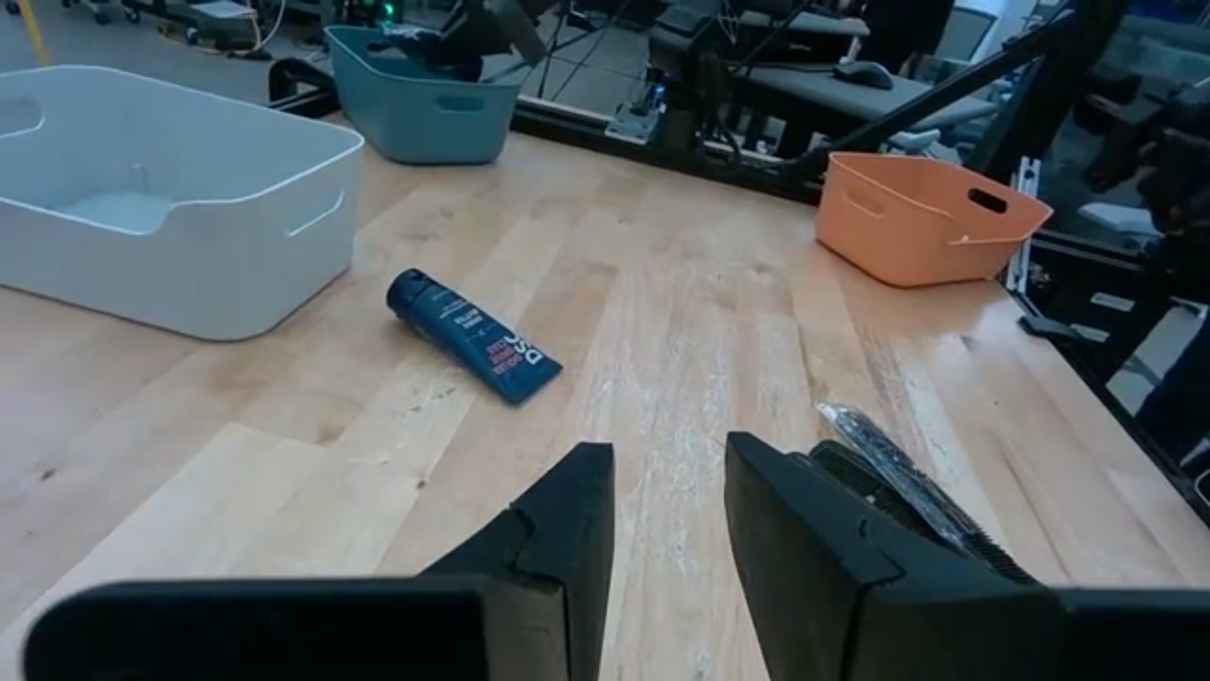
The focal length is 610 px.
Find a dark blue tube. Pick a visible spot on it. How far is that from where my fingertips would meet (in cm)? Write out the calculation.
Where the fingertips would meet: pixel (666, 453), depth ~ 11.0 cm
Dark blue tube: pixel (511, 366), depth ~ 33.0 cm
Forward = object depth - fingertip depth = 33.0 - 11.0 = 22.0 cm
Right of the fingertips ~ -6.3 cm
Down from the fingertips ~ -0.9 cm
Straight-line distance = sqrt(forward**2 + right**2 + down**2) = sqrt(22.0**2 + (-6.3)**2 + (-0.9)**2) = 22.9 cm
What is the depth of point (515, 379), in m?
0.324
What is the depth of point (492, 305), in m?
0.395
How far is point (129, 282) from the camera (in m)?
0.294
